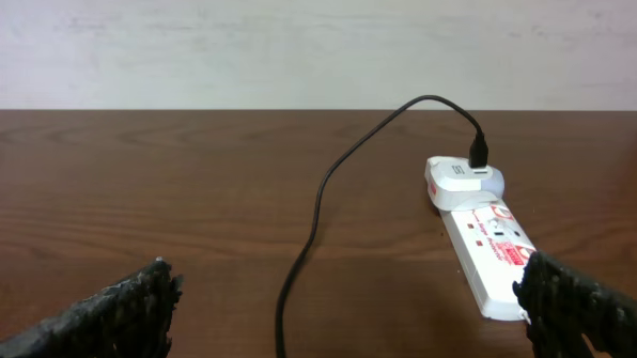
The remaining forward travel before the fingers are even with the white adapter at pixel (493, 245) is 0.172m.
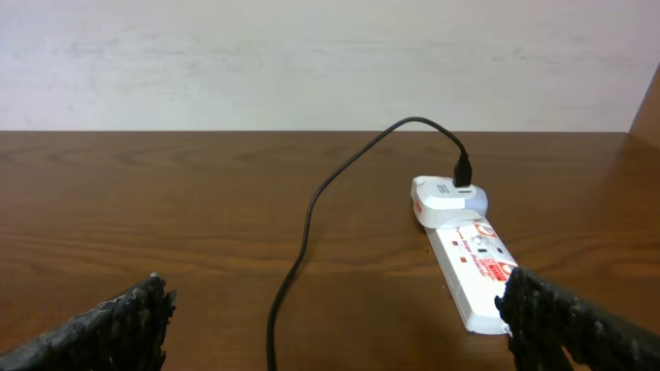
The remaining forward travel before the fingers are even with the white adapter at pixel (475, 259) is 0.174m.
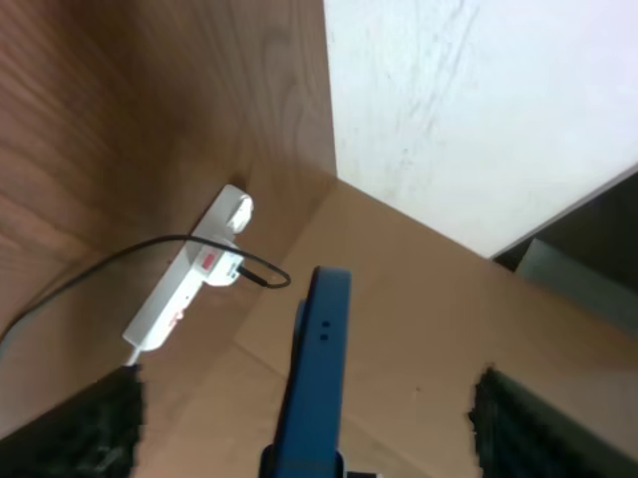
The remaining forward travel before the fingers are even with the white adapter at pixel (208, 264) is 0.335m.
